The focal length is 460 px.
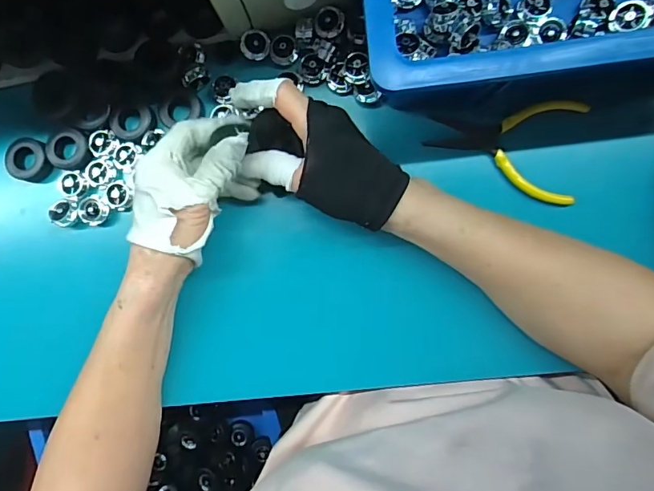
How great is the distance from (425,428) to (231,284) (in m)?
0.198

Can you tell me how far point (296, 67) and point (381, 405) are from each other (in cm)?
28.5

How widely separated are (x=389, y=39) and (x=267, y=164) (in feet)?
0.411

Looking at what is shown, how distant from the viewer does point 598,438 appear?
25.5cm

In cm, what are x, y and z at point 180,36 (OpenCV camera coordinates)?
(-12.6, -17.8, 37.1)

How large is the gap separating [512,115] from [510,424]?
0.227 m

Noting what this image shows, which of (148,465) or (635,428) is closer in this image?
(635,428)

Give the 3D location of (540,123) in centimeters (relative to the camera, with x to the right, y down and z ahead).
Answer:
(17.1, -10.0, 37.6)

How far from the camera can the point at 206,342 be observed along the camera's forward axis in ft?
1.403

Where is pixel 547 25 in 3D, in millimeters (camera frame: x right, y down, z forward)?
(168, -170, 351)

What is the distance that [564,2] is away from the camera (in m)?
0.361

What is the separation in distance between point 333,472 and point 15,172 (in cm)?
35.2

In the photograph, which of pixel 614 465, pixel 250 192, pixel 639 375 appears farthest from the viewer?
pixel 250 192

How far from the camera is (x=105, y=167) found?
0.381 m

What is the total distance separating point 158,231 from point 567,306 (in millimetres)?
280

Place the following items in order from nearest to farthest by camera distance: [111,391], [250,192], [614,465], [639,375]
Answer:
[614,465] < [639,375] < [111,391] < [250,192]

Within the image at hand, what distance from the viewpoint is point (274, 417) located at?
0.566 m

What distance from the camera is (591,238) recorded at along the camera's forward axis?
0.370 meters

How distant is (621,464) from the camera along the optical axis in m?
0.234

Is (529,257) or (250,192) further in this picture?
(250,192)

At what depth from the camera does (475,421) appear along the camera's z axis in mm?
310

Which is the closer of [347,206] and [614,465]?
[614,465]

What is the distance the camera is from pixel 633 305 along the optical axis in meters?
0.310
